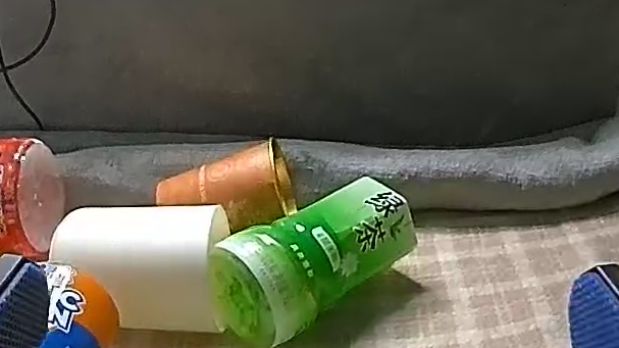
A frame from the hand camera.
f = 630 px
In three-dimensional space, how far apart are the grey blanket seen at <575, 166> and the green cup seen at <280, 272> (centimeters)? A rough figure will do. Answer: Approx. 24cm.
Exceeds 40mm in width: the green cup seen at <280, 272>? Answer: Yes.
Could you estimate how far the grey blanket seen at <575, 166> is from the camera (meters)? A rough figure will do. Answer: Approx. 0.42m.
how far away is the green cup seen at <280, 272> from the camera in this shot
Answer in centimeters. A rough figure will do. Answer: Approx. 31cm.
